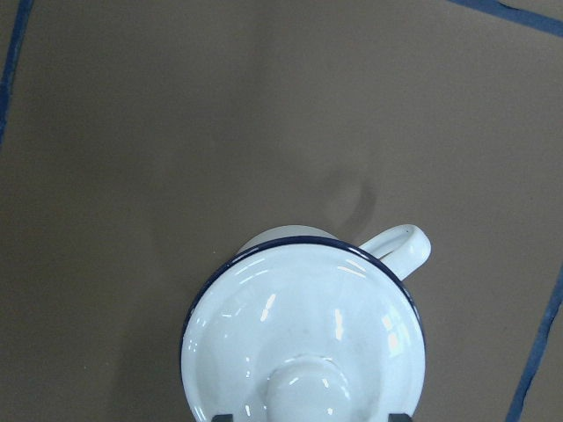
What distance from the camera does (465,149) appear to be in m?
0.269

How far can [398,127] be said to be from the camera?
0.268m

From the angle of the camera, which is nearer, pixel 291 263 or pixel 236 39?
pixel 291 263

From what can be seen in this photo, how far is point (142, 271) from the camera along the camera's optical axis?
275 millimetres

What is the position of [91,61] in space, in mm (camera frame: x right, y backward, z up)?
(-123, -263, 98)

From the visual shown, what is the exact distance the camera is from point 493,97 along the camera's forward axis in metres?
0.266

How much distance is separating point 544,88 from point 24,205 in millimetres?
351

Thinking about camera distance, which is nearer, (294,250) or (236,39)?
(294,250)

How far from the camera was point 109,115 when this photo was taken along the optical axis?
266 millimetres

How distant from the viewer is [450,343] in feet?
0.922

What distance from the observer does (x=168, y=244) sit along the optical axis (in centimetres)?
27.4

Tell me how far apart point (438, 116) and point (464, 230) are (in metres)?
0.078

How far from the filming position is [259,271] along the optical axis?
168 millimetres

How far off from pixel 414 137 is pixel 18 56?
10.33 inches

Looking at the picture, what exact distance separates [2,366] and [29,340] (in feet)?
0.090

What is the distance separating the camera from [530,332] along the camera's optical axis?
0.281 m

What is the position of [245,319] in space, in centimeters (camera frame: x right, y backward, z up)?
(-1.5, -16.6, -4.3)

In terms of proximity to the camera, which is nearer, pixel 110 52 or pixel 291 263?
pixel 291 263

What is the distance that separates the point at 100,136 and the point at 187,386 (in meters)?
0.174

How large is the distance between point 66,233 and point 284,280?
0.181 metres

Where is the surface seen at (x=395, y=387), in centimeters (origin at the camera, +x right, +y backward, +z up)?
(4.6, -16.7, -7.1)
